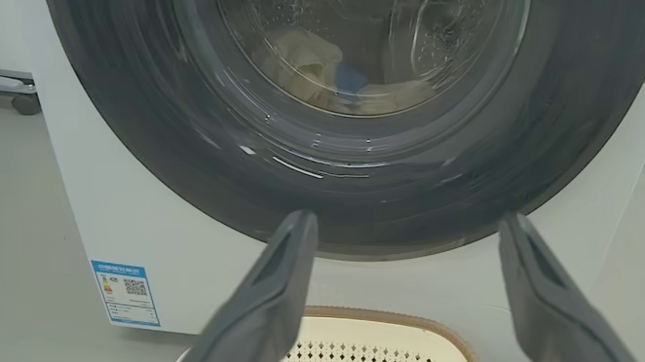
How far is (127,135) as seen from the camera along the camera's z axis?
45.2 cm

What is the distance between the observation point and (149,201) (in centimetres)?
55.0

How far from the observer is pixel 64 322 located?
2.391 feet

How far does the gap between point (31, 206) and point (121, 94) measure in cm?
65.3

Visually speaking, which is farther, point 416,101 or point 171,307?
point 171,307

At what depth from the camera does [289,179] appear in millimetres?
464

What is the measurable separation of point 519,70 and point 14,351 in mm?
716

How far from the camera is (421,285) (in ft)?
1.800

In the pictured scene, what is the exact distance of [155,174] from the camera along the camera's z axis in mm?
485

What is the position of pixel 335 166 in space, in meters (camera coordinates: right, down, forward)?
(0.014, -0.013, 0.474)

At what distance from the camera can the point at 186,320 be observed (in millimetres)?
656

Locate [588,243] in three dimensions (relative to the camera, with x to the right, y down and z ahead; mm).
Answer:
(283, 69, 471)

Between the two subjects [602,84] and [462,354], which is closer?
[602,84]

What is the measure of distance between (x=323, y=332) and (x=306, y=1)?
35.8 centimetres

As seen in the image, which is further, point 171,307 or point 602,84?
point 171,307

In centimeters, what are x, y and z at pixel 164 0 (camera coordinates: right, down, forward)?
(-13.4, -15.4, 42.5)

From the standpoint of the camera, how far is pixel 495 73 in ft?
1.335

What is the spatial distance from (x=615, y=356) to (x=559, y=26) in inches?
13.63

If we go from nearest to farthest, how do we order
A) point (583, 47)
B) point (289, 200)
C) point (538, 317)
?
point (538, 317)
point (583, 47)
point (289, 200)

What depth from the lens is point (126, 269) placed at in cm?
62.0

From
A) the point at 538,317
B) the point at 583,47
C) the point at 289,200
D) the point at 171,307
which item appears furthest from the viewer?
the point at 171,307

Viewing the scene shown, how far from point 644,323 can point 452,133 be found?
1.765 feet

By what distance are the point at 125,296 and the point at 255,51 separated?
36.8cm
